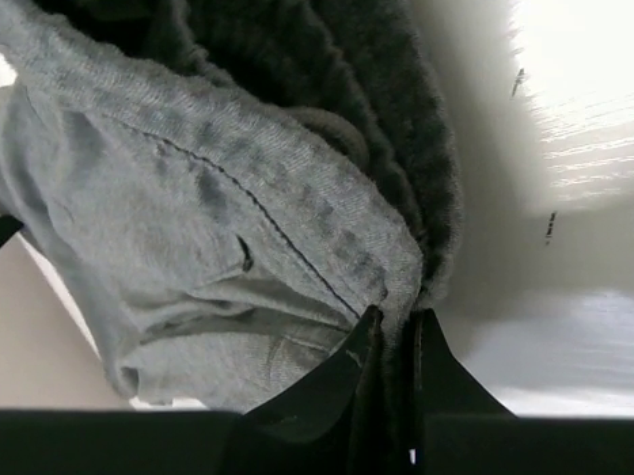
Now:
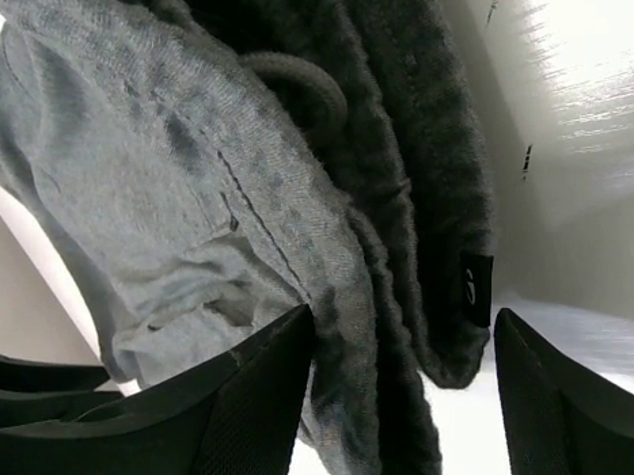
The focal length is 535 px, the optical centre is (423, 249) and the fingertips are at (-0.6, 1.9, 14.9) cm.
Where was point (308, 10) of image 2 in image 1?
[318, 73]
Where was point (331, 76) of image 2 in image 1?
[358, 130]
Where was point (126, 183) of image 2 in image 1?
[141, 218]
